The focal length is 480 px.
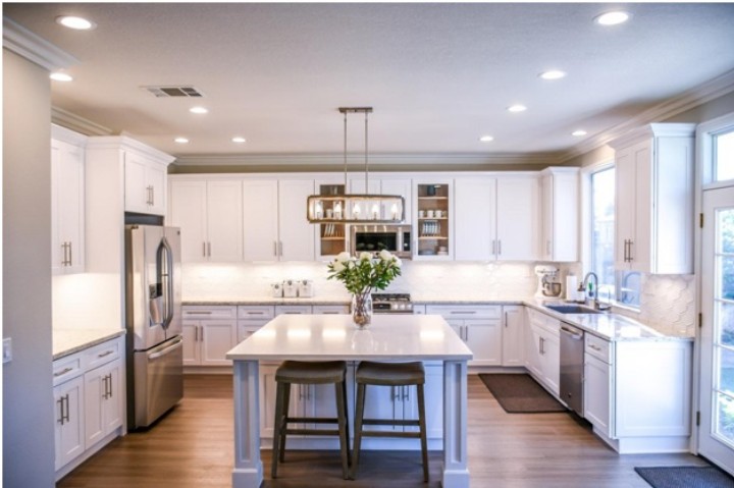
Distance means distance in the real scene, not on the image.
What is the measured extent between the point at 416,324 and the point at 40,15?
311 cm

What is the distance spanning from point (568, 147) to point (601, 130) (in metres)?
0.88

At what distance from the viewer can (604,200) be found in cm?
524

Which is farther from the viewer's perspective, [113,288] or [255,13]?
[113,288]

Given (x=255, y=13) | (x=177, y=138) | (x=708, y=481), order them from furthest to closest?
1. (x=177, y=138)
2. (x=708, y=481)
3. (x=255, y=13)

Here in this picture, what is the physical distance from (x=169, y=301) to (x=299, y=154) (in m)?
2.52

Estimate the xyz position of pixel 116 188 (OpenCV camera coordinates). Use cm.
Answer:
(-204, -45, 395)

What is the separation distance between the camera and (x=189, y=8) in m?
2.25

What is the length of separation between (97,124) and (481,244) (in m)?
4.35

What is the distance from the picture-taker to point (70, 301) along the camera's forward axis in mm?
3986

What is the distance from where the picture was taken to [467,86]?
342 centimetres

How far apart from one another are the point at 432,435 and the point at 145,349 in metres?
2.45

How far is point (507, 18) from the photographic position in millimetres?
2363

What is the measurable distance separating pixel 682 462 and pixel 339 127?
384cm

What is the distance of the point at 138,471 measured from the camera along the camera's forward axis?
3.38 metres

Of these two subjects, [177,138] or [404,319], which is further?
[177,138]

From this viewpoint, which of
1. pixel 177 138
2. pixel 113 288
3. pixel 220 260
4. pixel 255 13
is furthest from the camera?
pixel 220 260

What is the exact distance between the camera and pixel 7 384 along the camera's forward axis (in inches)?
93.5

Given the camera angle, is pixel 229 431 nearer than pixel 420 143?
Yes

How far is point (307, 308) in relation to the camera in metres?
5.74

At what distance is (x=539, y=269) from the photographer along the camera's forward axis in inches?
240

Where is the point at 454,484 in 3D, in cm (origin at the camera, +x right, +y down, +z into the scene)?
(55, 153, 308)

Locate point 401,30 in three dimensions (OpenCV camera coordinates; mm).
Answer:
(175, -1097, 2484)
